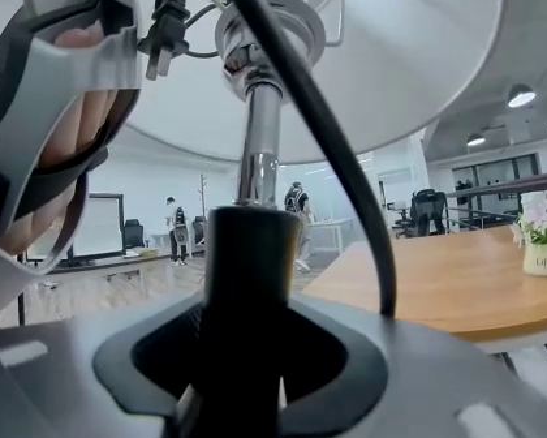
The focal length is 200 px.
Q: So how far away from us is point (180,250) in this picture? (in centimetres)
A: 379.6 centimetres
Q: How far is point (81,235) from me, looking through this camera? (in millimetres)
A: 866 millimetres
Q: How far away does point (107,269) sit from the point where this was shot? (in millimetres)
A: 916 millimetres
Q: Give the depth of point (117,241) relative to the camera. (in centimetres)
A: 106.0 centimetres
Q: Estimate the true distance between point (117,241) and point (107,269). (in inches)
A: 8.4 inches
